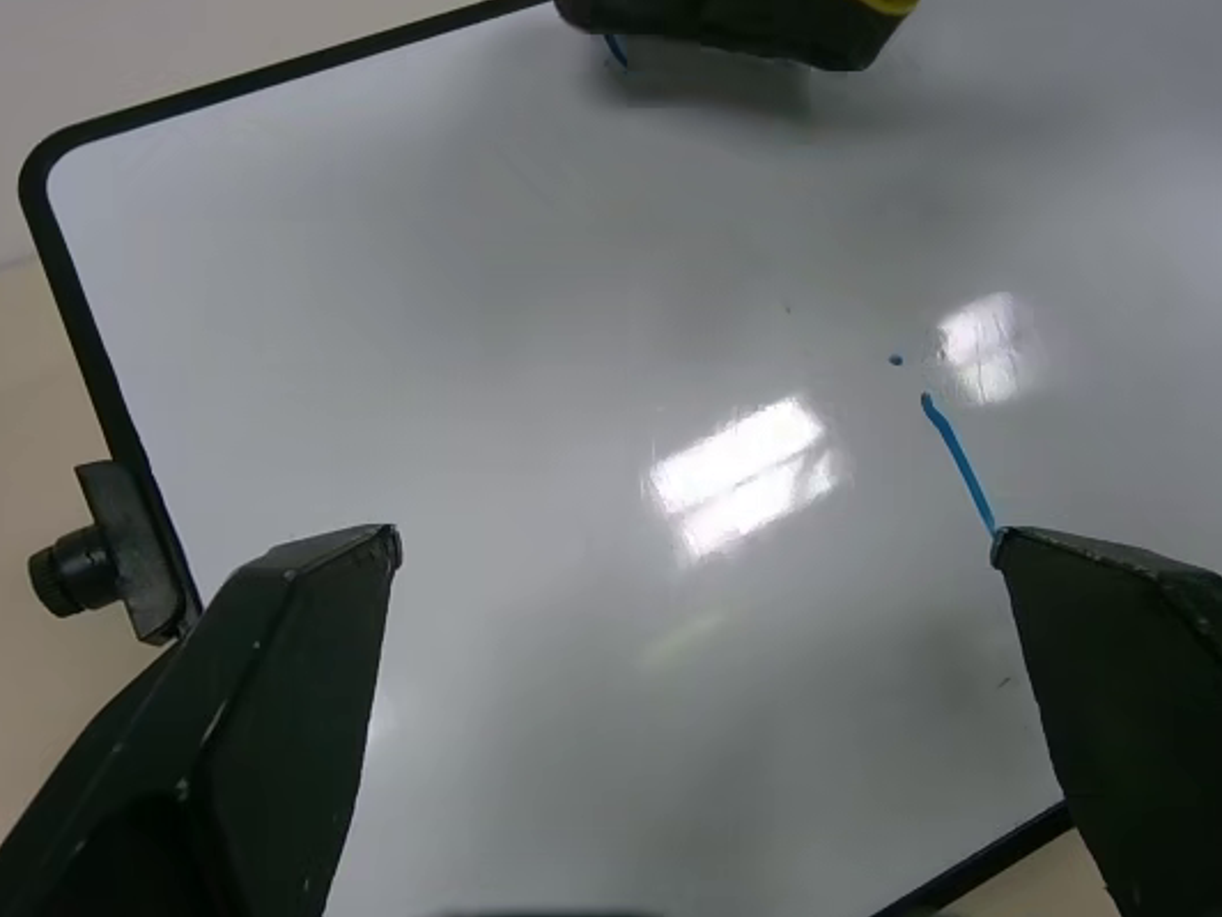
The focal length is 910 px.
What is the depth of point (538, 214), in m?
0.183
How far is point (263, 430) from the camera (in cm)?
16.5
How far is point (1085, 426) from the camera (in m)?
0.179
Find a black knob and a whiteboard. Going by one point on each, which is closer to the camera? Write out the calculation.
Black knob: at (72, 573), depth ≈ 15.1 cm
Whiteboard: at (492, 290), depth ≈ 17.7 cm
Compare the depths: 15.1 < 17.7
Closer to the camera: black knob
